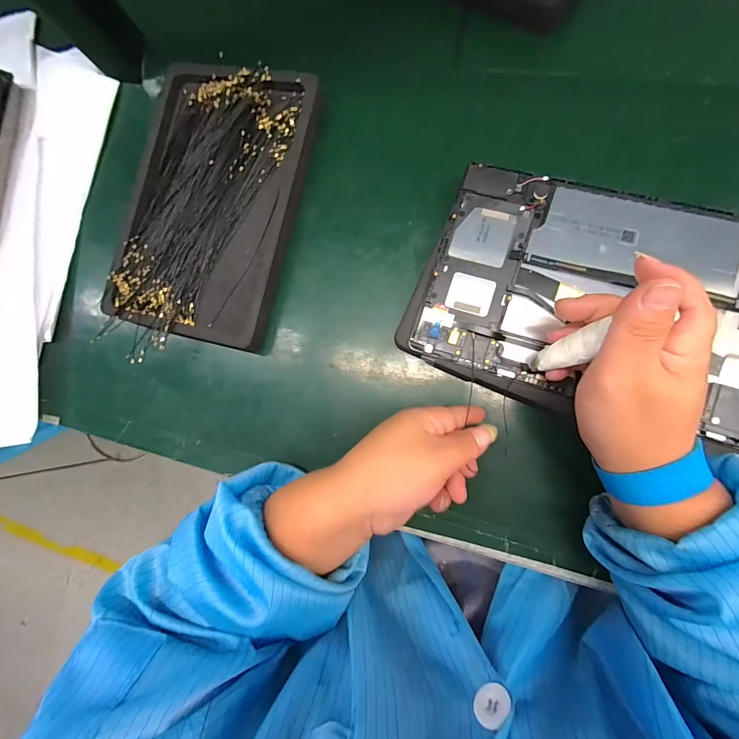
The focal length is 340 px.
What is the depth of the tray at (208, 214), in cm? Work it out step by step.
Opposite edges: (216, 67), (140, 363)
Physical span ≈ 27.2 cm
Span in the image = √((216 − 140)² + (363 − 67)²) = 306 px
Depth = focal length × physical span ÷ span in the image = 340 × 27.2 ÷ 306 = 30.2 cm
